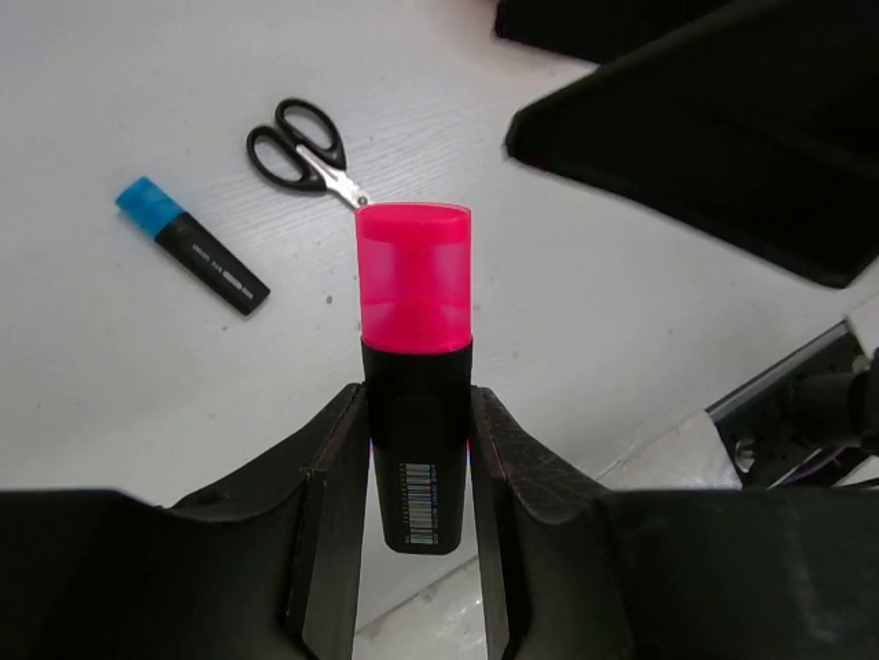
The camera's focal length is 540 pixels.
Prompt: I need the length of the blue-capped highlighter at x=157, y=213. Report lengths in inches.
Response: It measures roughly 4.1 inches.

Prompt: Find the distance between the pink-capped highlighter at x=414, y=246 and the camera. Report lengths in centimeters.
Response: Its depth is about 11.2 centimeters.

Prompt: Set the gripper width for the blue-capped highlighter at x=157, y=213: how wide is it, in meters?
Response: That'd be about 0.025 meters.

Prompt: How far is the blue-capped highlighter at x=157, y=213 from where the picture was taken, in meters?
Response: It's roughly 0.328 meters from the lens.

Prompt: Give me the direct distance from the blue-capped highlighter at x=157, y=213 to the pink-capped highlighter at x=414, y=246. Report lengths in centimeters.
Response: It comes to 28.1 centimeters.

